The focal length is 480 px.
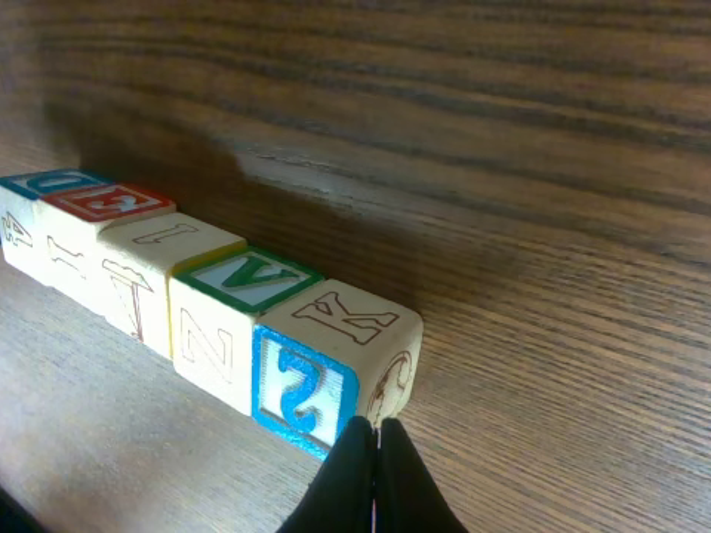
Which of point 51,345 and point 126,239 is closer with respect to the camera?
point 126,239

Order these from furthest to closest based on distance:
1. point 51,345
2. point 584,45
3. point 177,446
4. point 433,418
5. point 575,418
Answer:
point 51,345 → point 177,446 → point 433,418 → point 575,418 → point 584,45

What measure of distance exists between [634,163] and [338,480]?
75mm

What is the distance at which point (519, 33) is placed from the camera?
9.1 cm

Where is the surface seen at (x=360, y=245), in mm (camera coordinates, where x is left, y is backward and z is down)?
(-2, -126, -6)

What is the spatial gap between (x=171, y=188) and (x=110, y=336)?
0.092 meters

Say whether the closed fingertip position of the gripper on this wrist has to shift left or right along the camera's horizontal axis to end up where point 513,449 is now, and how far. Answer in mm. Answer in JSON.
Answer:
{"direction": "right", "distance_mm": 36}

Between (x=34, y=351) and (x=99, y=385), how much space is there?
0.062 meters

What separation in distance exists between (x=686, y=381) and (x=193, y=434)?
179mm

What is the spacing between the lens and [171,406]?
0.205m

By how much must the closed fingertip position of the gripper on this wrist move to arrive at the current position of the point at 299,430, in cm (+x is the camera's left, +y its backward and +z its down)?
(1.6, -1.8, 0.4)

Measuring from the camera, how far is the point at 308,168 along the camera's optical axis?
0.128 meters

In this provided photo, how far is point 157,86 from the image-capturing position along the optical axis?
151 mm

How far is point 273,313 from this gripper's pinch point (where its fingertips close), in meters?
0.038

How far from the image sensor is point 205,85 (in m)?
0.140

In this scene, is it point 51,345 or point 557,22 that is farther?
point 51,345

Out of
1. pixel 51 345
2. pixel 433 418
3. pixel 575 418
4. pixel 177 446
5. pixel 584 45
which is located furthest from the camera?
pixel 51 345

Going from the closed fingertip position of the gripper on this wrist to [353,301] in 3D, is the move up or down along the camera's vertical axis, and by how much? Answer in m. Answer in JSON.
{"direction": "up", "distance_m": 0.026}

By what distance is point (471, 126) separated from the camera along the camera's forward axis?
10.1 centimetres

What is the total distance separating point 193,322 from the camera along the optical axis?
12.4 cm

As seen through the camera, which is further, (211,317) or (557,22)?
(211,317)

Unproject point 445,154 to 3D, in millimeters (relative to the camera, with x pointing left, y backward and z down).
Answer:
(-20, -106, -25)

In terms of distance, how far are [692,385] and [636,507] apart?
0.034 metres

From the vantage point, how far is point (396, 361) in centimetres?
11.3

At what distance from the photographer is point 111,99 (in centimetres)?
16.6

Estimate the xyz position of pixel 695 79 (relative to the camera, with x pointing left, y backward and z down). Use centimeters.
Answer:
(-5.7, -7.8, -3.2)
